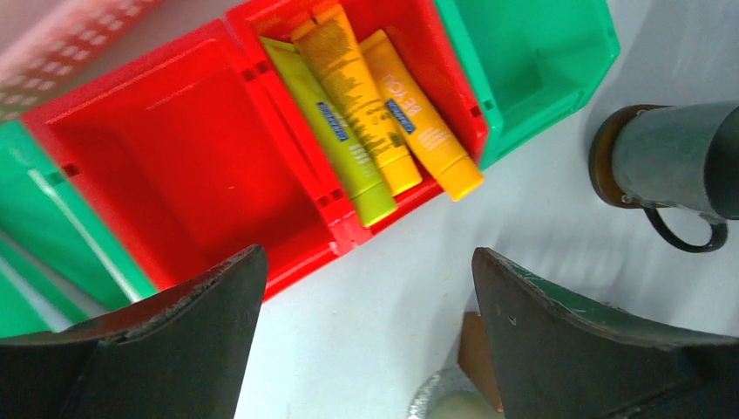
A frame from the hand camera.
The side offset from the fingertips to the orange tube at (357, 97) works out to one centimetre left.
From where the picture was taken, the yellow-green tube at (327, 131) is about twenty-six centimetres away.
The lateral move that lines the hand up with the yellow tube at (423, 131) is four centimetres right.
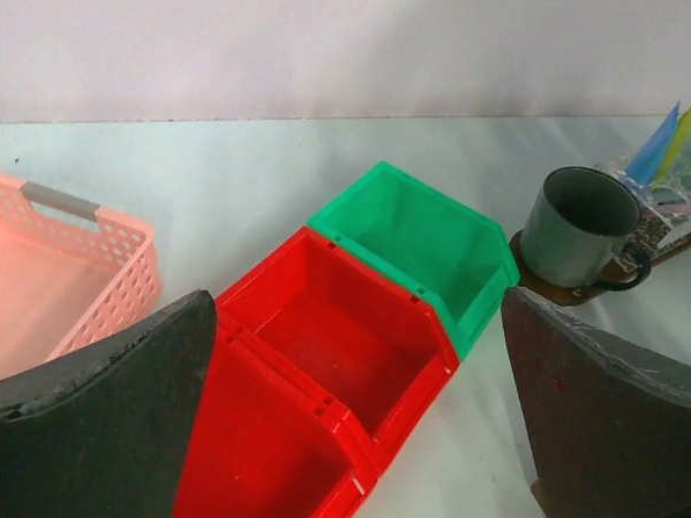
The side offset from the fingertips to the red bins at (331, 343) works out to three centimetres left.
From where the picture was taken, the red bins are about forty-seven centimetres away.
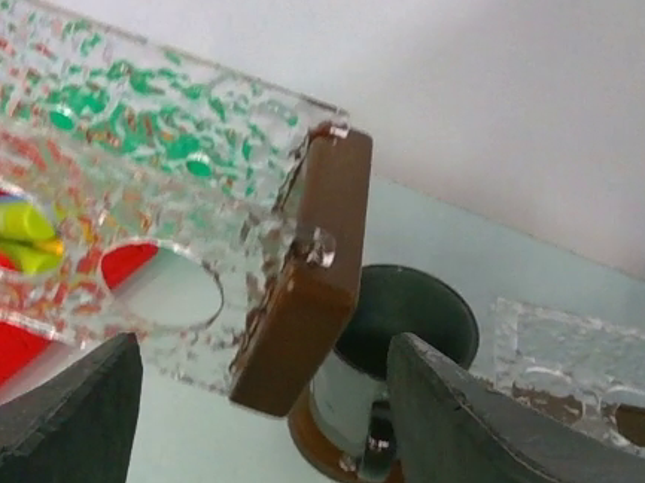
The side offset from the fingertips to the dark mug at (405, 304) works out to nine centimetres right.
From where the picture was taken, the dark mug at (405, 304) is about thirty-nine centimetres away.
